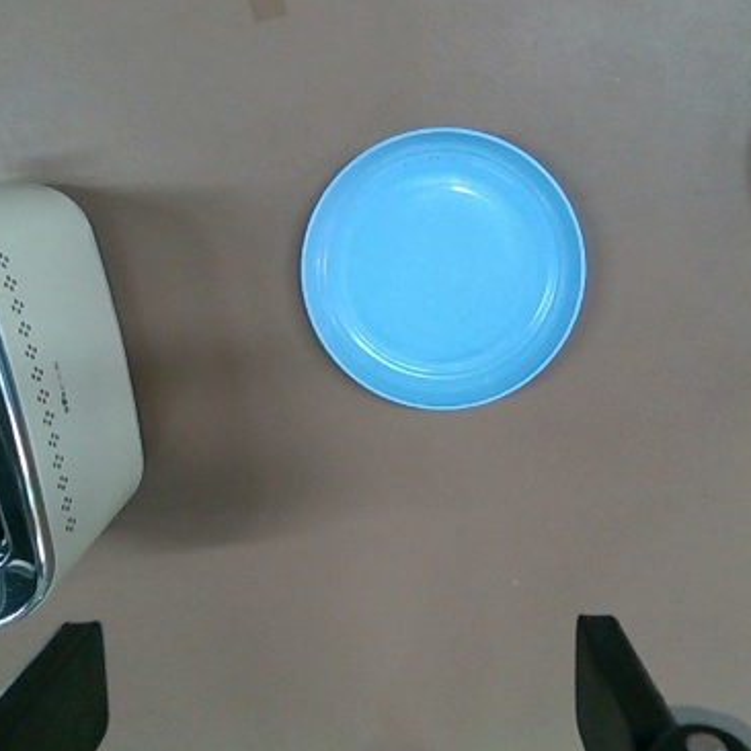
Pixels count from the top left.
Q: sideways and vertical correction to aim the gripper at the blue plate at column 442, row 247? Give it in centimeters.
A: Right 4.2 cm, then up 8.8 cm.
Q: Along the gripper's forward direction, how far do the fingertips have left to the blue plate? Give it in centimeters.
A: 41.6 cm.
